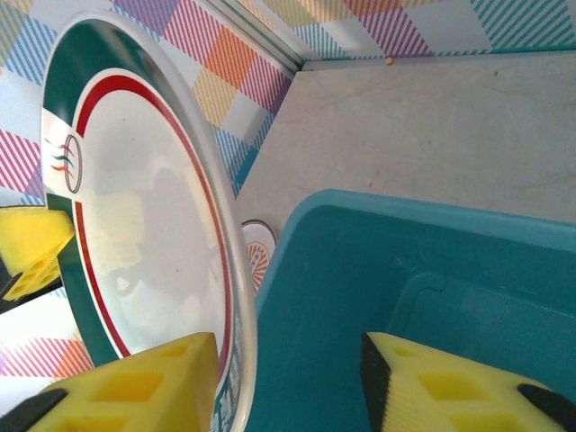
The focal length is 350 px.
Prompt: Estimate how far from the lens the plate @ (145, 217) is.
Response: Around 16.4 centimeters

Prompt: Which is closest to the camera between pixel (357, 124) and the bin @ (432, 288)?
Response: The bin @ (432, 288)

Prompt: How far away does pixel (182, 315) sit from the point where this was shot?
Response: Around 15.1 centimeters

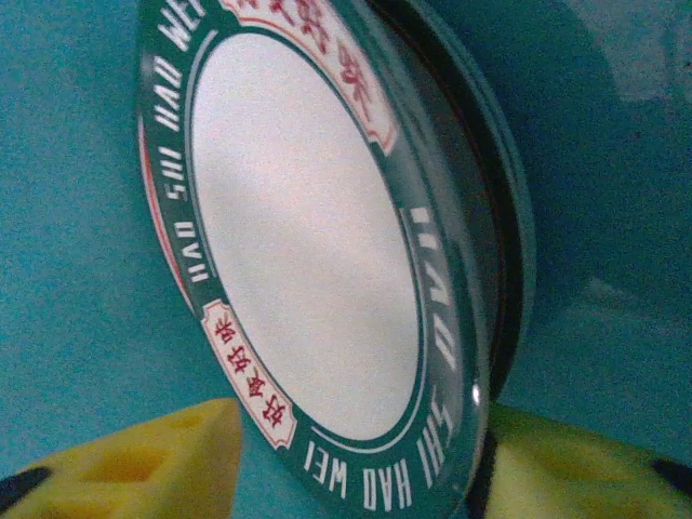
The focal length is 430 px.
Prompt: Estimate how far from the lens pixel (271, 473) is.
Response: Around 16.5 centimeters

Prompt: Which is closest to the camera between pixel (533, 164) and the bin @ (65, 215)?
Response: Pixel (533, 164)

Prompt: How far away does pixel (348, 263) sit from the point where this was shot?
Response: Around 10.9 centimeters

